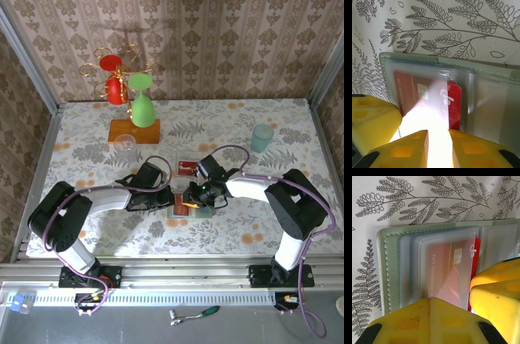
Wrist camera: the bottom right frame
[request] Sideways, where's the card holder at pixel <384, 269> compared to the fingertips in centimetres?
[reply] 2.5 centimeters to the left
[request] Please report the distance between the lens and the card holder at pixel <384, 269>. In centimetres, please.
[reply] roughly 8.3 centimeters
